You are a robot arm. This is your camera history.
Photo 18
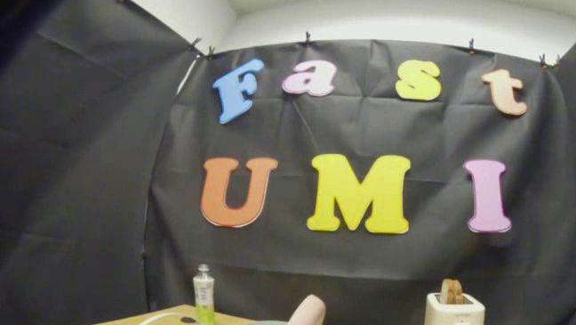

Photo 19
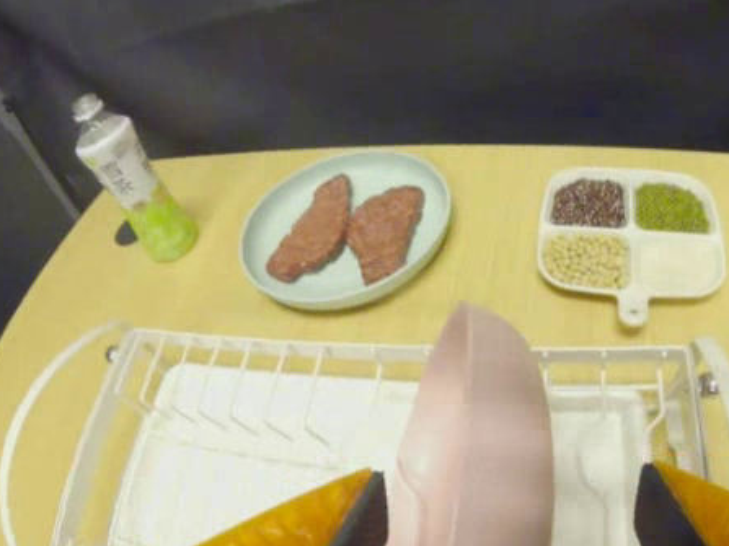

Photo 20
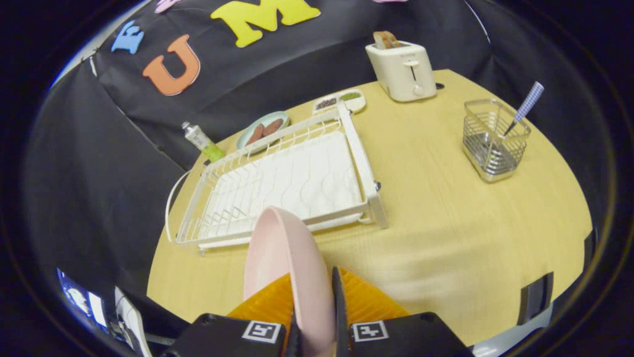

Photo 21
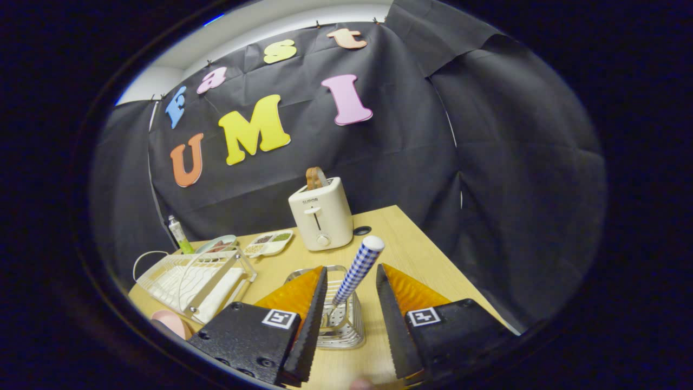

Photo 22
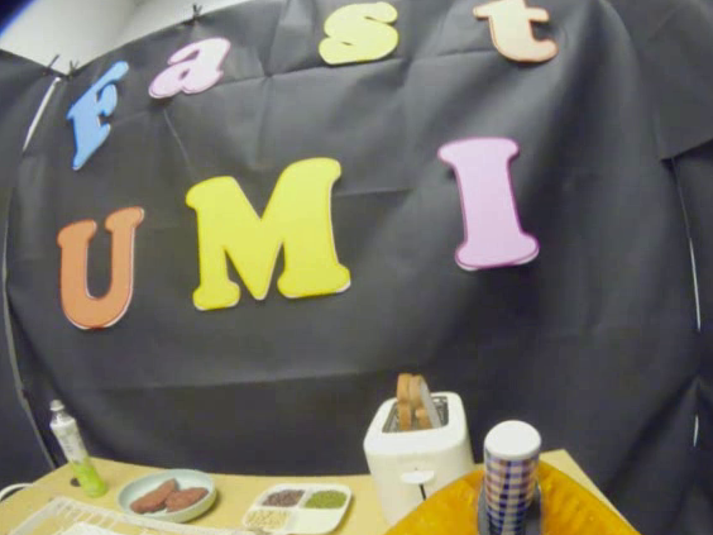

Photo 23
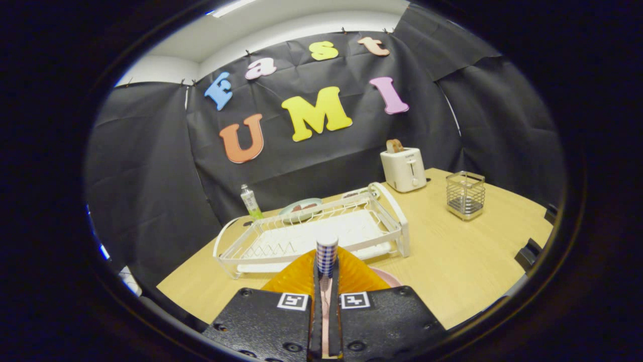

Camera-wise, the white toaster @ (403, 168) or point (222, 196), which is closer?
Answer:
white toaster @ (403, 168)
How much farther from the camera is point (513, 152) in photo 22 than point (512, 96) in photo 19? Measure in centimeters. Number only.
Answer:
20.0
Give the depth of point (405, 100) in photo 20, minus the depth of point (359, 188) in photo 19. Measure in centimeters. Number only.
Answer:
-13.5
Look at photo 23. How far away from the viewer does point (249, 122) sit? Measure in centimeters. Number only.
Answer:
82.4
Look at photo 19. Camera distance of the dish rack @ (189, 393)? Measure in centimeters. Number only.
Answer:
41.6
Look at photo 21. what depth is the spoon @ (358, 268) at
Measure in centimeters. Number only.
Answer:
10.1
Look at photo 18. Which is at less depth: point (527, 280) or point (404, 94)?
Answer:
point (527, 280)
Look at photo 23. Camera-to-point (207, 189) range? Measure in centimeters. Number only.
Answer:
85.8
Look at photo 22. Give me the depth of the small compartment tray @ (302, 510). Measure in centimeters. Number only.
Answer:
51.3
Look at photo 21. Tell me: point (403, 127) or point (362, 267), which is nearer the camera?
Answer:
point (362, 267)
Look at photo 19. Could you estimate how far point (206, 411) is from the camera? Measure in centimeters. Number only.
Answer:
40.2
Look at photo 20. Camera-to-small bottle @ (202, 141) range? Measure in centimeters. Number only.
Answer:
57.4
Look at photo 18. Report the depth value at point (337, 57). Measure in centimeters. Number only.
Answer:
124.0
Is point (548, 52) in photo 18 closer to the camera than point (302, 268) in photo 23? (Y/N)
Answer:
N
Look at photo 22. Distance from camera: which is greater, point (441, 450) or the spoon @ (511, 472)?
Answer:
point (441, 450)
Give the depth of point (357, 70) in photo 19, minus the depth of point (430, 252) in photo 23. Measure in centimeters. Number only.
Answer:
37.1
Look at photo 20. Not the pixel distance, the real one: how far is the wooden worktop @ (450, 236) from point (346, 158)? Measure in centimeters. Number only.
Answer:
24.8
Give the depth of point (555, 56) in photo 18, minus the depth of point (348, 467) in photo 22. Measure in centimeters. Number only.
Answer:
19.8
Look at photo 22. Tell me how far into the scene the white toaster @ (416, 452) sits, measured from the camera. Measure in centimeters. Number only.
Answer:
39.9
